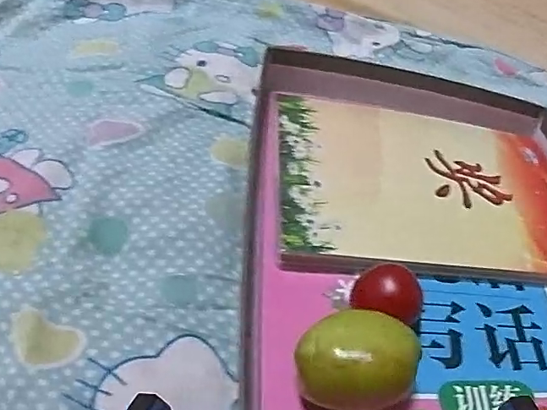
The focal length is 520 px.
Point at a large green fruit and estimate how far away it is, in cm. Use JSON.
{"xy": [356, 359], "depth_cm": 18.6}
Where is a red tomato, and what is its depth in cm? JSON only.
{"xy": [384, 287], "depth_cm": 22.2}
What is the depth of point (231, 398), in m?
0.20
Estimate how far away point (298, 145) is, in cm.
29.7
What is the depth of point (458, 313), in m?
0.26
